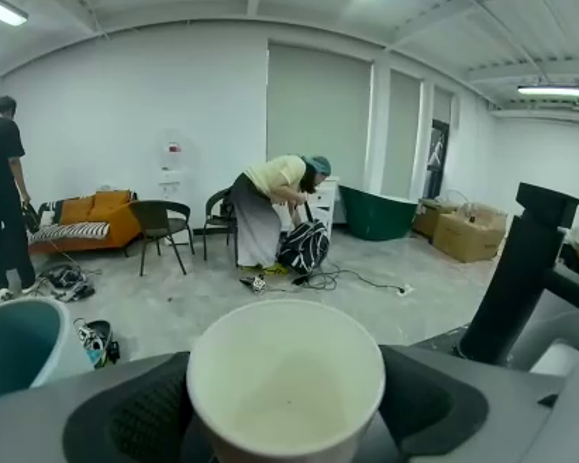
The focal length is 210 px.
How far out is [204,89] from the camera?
2.064m

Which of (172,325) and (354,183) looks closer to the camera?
(172,325)

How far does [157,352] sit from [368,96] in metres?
3.617

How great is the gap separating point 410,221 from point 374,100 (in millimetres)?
1760

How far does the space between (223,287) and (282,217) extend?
1071 millimetres

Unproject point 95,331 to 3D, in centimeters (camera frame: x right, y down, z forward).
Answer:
(-103.9, 51.7, 80.4)

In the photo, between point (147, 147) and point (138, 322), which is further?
point (147, 147)

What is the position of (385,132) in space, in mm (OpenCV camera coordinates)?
(1369, -1425, 2813)

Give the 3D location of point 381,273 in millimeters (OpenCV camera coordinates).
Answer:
(838, 375, 1837)

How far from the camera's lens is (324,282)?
1.690 meters

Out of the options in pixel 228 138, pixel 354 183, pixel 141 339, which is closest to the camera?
pixel 141 339

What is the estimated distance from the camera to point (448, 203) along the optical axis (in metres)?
2.733

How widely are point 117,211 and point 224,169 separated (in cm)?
125.6

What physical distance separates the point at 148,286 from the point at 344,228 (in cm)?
249.1

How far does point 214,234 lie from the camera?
256.6 cm

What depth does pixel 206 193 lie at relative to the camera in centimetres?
241.0

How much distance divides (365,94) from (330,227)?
6.466 feet

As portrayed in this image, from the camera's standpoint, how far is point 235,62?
2.064 m

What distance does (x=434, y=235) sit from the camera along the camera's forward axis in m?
2.472

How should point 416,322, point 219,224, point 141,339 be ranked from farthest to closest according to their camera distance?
point 219,224 → point 416,322 → point 141,339

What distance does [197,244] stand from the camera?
7.422ft

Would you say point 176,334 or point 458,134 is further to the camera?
point 458,134

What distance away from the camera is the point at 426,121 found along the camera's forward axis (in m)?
2.906
